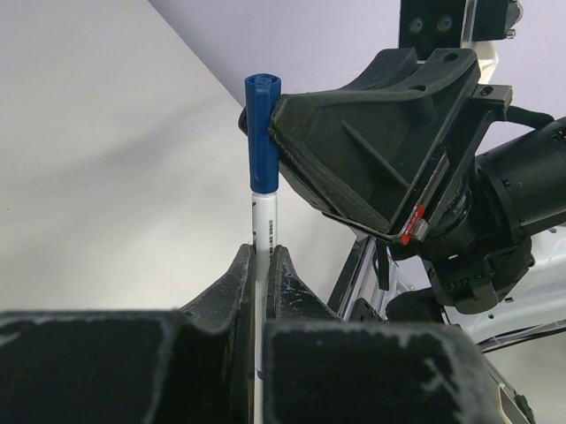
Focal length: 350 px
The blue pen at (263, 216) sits 0.135 m from the camera.
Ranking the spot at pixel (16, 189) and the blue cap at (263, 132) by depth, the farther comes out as the spot at pixel (16, 189).
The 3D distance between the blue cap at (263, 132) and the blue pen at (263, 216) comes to 0.033 m.
